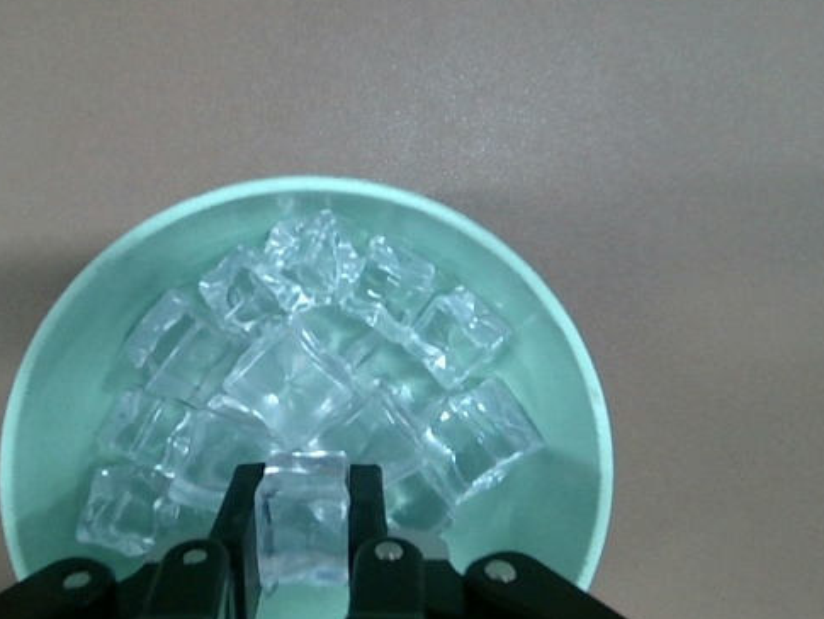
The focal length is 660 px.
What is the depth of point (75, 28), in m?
0.185
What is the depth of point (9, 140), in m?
0.187
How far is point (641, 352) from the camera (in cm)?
19.7
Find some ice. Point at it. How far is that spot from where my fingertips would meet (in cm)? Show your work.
Where the fingertips would meet: at (307, 502), depth ~ 16.4 cm
Ice: at (303, 499), depth ~ 15.0 cm
Forward = object depth - fingertip depth = 15.0 - 16.4 = -1.4 cm
Right of the fingertips ~ 0.0 cm
Down from the fingertips ~ -0.6 cm
Distance = sqrt(forward**2 + right**2 + down**2) = sqrt((-1.4)**2 + 0.0**2 + (-0.6)**2) = 1.5 cm
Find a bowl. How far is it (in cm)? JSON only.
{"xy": [547, 511], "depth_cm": 15.7}
